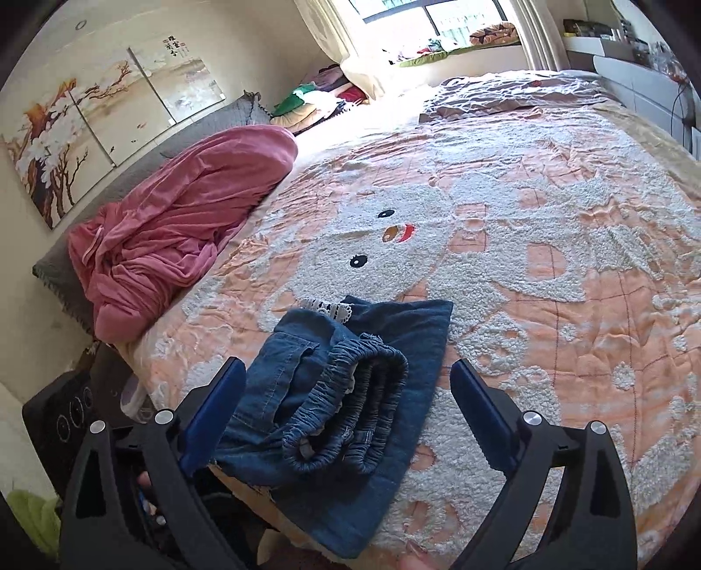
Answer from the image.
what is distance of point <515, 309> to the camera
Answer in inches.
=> That's 8 inches.
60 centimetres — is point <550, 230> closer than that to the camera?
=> Yes.
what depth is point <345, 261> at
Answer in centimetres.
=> The depth is 39 centimetres.
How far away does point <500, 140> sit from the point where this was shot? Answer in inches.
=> Somewhere near 17 inches.
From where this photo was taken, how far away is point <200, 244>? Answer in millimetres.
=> It's about 757 millimetres away.
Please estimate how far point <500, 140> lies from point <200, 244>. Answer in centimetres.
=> Straight line: 87 centimetres.
